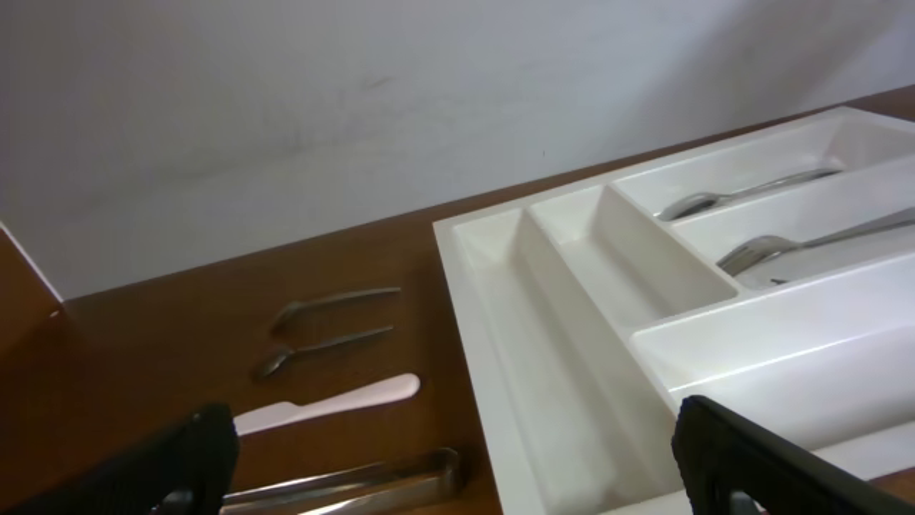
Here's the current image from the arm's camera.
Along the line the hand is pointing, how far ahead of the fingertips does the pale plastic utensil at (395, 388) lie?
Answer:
roughly 19.5 centimetres
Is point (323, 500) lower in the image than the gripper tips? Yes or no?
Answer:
yes
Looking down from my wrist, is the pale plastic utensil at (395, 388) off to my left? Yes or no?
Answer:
yes
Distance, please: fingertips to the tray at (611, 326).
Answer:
roughly 20.8 centimetres
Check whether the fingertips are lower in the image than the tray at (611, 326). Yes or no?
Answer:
yes
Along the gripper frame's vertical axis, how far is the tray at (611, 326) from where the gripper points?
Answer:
down 8.9 centimetres
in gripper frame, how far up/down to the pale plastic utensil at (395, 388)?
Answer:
down 16.5 centimetres
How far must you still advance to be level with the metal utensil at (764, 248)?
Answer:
roughly 26.7 centimetres
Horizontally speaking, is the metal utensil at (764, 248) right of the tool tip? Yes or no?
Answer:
yes
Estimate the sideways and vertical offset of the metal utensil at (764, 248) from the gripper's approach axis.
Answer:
right 24.6 centimetres, then down 8.4 centimetres
